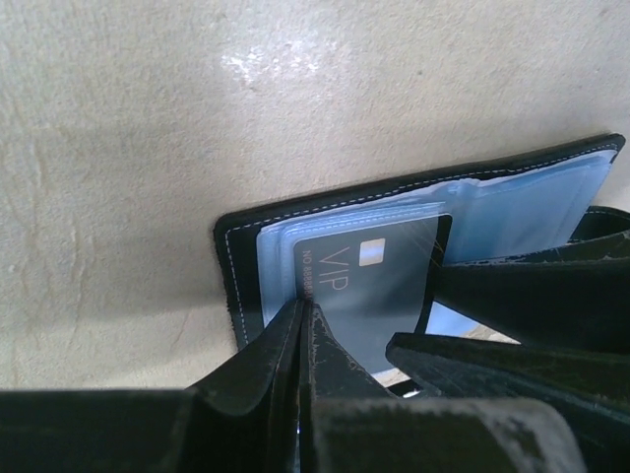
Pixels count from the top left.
range offset the spot at pixel (348,155) behind the spot at pixel (61,101) - 0.04 meters
estimated depth of the spot at pixel (2,418) - 0.03 meters
estimated 3D distance, the spot at pixel (61,101) to the spot at pixel (362,234) - 0.09 meters
distance camera to the spot at pixel (467,65) - 0.12 meters
